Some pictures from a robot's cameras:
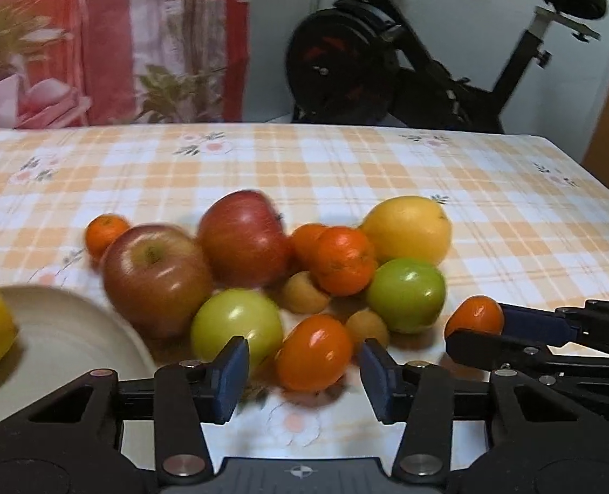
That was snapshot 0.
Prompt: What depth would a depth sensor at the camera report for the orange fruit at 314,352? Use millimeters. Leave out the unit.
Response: 190

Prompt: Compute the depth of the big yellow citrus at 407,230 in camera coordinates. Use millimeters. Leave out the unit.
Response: 252

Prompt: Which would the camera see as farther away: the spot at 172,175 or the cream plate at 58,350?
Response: spot at 172,175

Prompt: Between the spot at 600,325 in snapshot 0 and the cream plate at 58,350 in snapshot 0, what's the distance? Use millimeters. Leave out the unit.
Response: 304

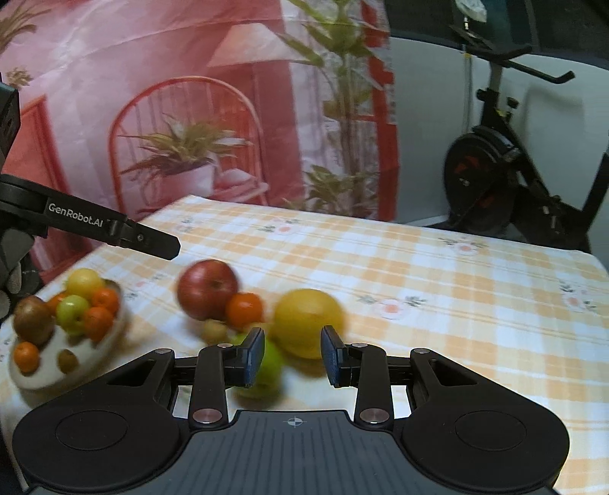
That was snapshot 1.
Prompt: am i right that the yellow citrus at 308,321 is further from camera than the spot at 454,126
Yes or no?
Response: no

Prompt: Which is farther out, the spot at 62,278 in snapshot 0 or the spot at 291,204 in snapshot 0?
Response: spot at 291,204 in snapshot 0

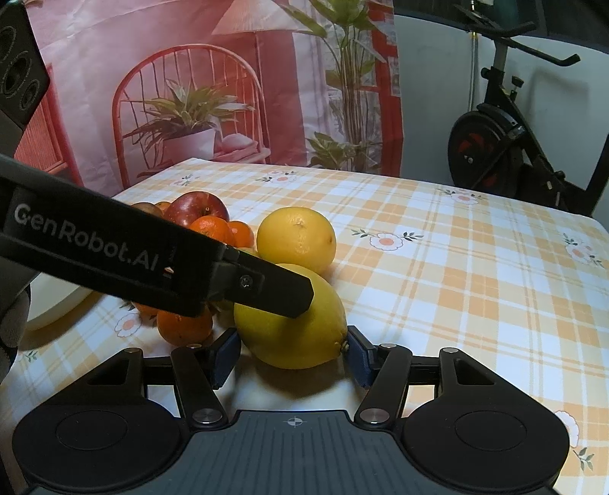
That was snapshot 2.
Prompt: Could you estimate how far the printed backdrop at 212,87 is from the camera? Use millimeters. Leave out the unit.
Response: 606

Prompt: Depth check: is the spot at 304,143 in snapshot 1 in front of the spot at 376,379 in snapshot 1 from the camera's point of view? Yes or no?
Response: no

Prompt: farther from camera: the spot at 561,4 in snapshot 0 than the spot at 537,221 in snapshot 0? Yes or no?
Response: yes

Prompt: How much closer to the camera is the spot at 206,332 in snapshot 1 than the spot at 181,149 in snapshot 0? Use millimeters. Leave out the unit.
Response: 166

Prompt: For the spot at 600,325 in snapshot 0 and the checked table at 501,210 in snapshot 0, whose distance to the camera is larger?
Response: checked table at 501,210 in snapshot 0

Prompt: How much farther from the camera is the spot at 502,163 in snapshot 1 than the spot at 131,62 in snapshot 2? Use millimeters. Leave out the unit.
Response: 342

